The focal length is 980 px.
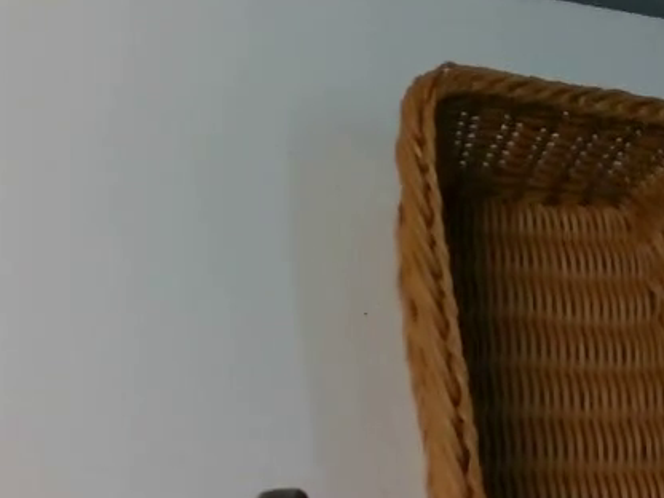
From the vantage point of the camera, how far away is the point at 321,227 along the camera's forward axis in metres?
0.457

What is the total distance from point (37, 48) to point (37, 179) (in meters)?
0.070

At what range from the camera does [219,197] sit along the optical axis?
44.5cm

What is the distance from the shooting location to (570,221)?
50.1 cm

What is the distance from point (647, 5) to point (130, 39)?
36.9 cm

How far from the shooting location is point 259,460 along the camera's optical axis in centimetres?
39.0

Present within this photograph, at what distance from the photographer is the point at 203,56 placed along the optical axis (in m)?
0.482

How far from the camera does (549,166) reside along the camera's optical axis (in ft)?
1.603

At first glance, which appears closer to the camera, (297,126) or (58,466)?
(58,466)

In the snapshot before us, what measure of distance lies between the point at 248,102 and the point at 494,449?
201mm

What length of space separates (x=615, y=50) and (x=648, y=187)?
139 millimetres

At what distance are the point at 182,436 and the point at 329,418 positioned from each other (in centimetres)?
6.3

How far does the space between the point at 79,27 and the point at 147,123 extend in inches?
2.27

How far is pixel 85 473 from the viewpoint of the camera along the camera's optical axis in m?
0.363

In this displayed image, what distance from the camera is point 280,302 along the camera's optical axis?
0.429 meters

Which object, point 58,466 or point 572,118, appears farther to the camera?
point 572,118

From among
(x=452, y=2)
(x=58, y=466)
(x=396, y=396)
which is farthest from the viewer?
(x=452, y=2)

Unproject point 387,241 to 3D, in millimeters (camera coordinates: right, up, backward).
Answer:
(26, 3, -467)

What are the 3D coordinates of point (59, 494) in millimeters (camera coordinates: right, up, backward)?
(-98, -89, -356)

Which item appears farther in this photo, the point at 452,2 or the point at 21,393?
the point at 452,2

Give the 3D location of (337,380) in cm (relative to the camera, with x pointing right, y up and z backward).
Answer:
(0.2, -5.7, -42.1)

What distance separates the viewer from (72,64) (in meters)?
0.451

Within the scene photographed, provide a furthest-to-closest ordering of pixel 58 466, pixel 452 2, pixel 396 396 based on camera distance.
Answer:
1. pixel 452 2
2. pixel 396 396
3. pixel 58 466
